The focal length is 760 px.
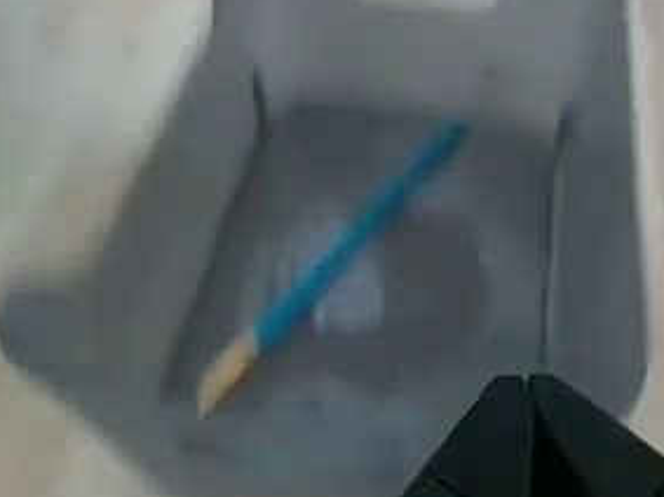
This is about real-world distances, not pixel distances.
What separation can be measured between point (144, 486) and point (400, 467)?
7.4 cm

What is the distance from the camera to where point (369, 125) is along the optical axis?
316 mm

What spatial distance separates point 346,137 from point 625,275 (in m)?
0.165

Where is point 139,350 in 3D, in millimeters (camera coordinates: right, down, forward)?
(-56, 30, 235)

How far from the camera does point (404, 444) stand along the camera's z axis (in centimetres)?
22.9

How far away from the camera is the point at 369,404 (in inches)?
9.35

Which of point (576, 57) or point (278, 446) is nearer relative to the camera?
point (278, 446)

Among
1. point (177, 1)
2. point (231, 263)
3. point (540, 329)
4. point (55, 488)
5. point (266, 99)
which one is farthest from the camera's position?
point (177, 1)

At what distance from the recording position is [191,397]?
0.799 feet

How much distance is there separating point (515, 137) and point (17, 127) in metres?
0.199

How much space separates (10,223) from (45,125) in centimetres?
5.1

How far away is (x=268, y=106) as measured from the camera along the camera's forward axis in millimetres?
320

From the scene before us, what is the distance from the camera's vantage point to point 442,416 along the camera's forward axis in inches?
9.19

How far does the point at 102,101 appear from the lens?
1.089 feet

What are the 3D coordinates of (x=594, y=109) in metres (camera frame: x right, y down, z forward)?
(0.096, -0.051, 0.267)

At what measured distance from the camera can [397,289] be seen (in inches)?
10.42

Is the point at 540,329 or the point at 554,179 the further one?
the point at 554,179
